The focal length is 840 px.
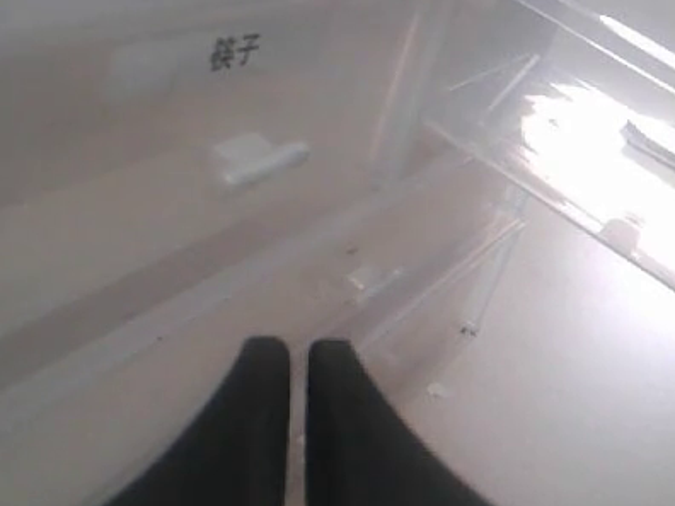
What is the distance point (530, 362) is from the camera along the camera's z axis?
41.8 cm

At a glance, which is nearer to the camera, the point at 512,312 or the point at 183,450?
the point at 183,450

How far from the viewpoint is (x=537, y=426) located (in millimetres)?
379

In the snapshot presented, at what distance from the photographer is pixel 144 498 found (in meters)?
0.08

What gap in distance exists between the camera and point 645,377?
0.43 m

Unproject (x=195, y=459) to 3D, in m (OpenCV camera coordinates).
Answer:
(-0.014, 0.020, 0.083)

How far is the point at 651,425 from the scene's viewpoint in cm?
40.1

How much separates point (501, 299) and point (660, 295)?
0.361 feet

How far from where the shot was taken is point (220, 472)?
3.16 inches

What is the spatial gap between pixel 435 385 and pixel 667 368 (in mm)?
138

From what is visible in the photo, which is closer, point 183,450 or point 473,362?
point 183,450

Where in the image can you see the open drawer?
(571, 38)

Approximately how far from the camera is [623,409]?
0.41 metres

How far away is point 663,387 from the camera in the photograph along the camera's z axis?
0.43m

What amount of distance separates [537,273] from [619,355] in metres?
0.07

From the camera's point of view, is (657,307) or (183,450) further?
(657,307)

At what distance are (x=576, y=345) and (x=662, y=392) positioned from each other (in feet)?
0.15

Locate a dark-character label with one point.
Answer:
(234, 51)

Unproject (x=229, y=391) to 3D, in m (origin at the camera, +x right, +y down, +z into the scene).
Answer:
(-0.013, 0.016, 0.098)
